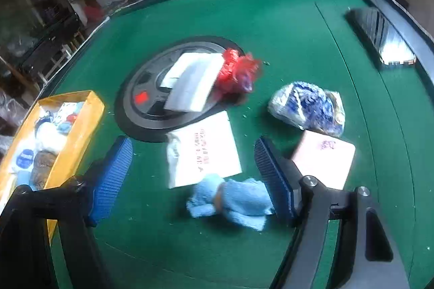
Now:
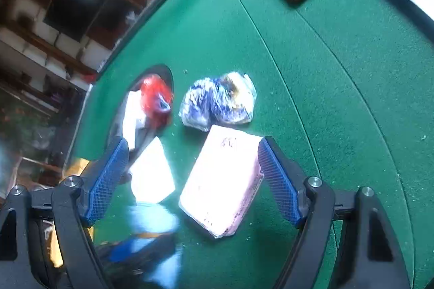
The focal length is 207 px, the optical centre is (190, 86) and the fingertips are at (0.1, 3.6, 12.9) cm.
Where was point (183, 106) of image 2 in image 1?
[280, 97]
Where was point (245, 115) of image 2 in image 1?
[339, 131]
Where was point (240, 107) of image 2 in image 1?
[339, 123]
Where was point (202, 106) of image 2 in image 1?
[308, 107]
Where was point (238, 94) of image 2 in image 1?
[340, 112]
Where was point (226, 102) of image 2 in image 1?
[331, 114]
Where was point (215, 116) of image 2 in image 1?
[313, 120]
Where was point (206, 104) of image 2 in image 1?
[314, 107]
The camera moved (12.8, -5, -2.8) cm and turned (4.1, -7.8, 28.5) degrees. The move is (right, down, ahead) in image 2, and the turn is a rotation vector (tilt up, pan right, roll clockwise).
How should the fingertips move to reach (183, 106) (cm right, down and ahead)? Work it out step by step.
Match in image 1: (280, 97)
Lens distortion: small
Without the rotation = (280, 97) rotated by (-4.1, 7.8, -28.5) degrees = (312, 58)
Disparity in x = 312 - 183 = 129 px
Pixels from centre = 312 - 190 = 122 px
Depth = (focal length * move right - pixels from centre * move ahead) / disparity = (207 * 12.8 - 122 * (-2.8)) / 129 = (2649.6 - (-341.6)) / 129 = 2991.2 / 129 = 23.2 cm
Right of the camera = (x - centre x) * depth / focal length = (183 - 190) * 23.2 / 207 = -0.8 cm
Down from the camera = (y - centre y) * depth / focal length = (106 - 86) * 23.2 / 207 = 2.2 cm
Offset = (right, down, depth) - fingertips = (-0.8, 2.2, 23.2) - (0.1, 3.6, 12.9) = (-0.9, -1.4, 10.3) cm
Between the fingers? no
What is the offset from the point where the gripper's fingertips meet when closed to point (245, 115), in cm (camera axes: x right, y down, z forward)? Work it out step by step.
Match in image 1: (339, 131)
Lens distortion: too large to triangulate
Depth by eye: about 17.1 cm
Right of the camera: about 4.7 cm
Down from the camera: about 2.5 cm
Offset = (right, down, depth) - fingertips = (4.7, 2.5, 17.1) - (0.1, 3.6, 12.9) = (4.6, -1.1, 4.2) cm
Between the fingers? no
